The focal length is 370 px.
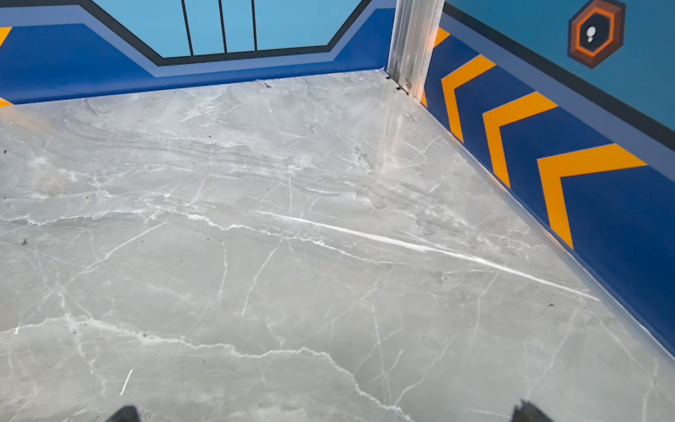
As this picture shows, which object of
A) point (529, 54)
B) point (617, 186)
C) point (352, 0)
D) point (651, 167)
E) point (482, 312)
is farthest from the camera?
point (352, 0)

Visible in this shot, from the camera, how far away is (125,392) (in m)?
0.176

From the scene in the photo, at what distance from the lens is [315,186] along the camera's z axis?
294 mm

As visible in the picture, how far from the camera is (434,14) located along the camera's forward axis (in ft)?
1.460

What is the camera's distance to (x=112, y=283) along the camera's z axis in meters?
0.218

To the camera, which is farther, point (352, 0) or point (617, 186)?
point (352, 0)

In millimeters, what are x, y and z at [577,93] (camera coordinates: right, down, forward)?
(194, -89, 305)

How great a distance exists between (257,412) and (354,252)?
0.361ft

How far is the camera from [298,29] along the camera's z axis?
1.438 ft

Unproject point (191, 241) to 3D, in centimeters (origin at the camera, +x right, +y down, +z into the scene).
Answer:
(-9.7, 1.9, 24.4)

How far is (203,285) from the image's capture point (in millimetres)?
222

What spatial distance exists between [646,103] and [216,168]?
317 millimetres

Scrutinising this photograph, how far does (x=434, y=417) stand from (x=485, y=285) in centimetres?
9.0

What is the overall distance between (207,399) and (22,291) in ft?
0.425

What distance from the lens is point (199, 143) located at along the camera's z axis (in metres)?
0.324

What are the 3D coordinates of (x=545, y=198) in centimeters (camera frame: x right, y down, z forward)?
(19.4, -1.1, 35.2)

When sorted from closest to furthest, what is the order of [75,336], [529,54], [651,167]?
1. [75,336]
2. [651,167]
3. [529,54]

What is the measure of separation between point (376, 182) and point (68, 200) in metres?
0.230

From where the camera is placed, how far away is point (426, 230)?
10.61 inches

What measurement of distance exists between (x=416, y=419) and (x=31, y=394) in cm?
18.4

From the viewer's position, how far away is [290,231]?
0.258 m

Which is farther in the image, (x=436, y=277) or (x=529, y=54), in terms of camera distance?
(x=529, y=54)
